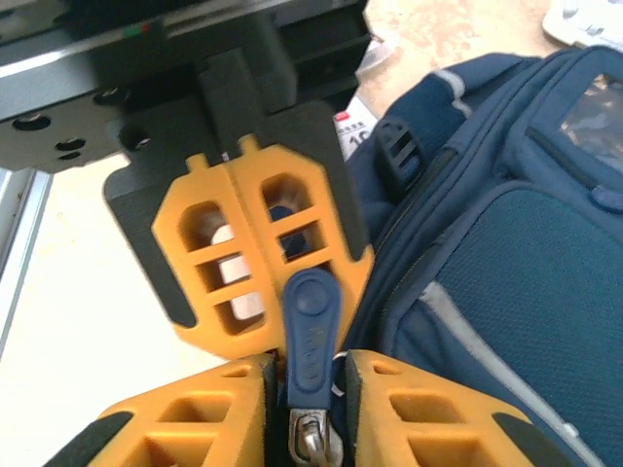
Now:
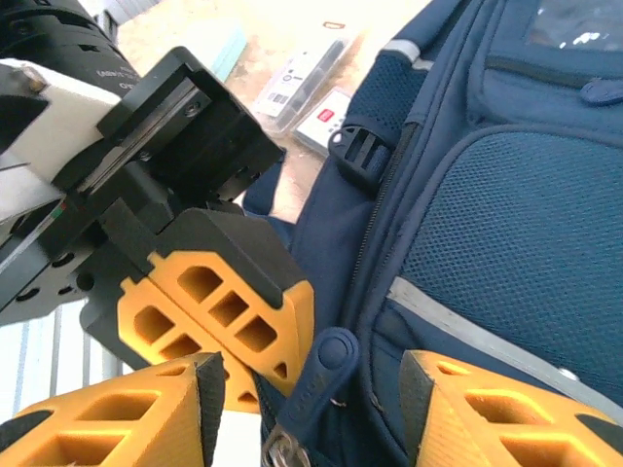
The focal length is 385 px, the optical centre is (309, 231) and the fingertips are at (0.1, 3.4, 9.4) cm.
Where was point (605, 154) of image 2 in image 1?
[615, 248]
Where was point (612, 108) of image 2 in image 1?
[613, 215]
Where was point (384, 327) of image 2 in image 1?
[412, 326]
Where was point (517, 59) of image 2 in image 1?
[550, 140]
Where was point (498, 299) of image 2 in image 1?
[517, 340]
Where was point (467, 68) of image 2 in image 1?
[508, 126]
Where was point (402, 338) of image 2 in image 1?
[430, 345]
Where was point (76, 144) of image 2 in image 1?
out of view
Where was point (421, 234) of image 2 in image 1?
[459, 252]
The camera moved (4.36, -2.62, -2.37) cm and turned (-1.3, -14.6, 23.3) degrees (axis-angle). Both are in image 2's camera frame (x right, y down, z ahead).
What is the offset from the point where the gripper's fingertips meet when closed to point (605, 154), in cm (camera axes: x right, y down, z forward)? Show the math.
Same point in image 1: (615, 248)
Lens distortion: small
With the camera's turn undone = (615, 248) rotated by (1.3, 14.6, -23.3) degrees = (792, 60)
Shift in x = 792 − 605 = 187 px
Pixels from centre = 792 − 309 = 483 px
Depth = (focal length × move right − pixels from centre × move ahead) ÷ shift = (385 × 4.36 − 483 × (-2.37)) ÷ 187 = (1678.6 − (-1144.71)) ÷ 187 = 2823.31 ÷ 187 = 15.1 cm
Right of the camera ≈ 11.8 cm
Down from the camera ≈ -3.1 cm
From the fingertips = (right, down, depth) − fingertips = (11.8, -3.1, 15.1) − (0.1, 3.4, 9.4) = (11.7, -6.5, 5.7) cm
Would the fingertips close on that exact spot? no
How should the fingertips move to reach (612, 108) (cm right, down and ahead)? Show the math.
Same point in image 1: (613, 215)
Lens distortion: small
With the camera's turn undone = (613, 215) rotated by (1.3, 14.6, -23.3) degrees = (770, 23)
Shift in x = 770 − 612 = 158 px
Pixels from centre = 770 − 309 = 461 px
Depth = (focal length × move right − pixels from centre × move ahead) ÷ shift = (385 × 4.36 − 461 × (-2.37)) ÷ 158 = (1678.6 − (-1092.57)) ÷ 158 = 2771.17 ÷ 158 = 17.5 cm
Right of the camera ≈ 14.0 cm
Down from the camera ≈ -5.6 cm
From the fingertips = (right, down, depth) − fingertips = (14.0, -5.6, 17.5) − (0.1, 3.4, 9.4) = (13.9, -9.0, 8.1) cm
Would the fingertips close on that exact spot? no
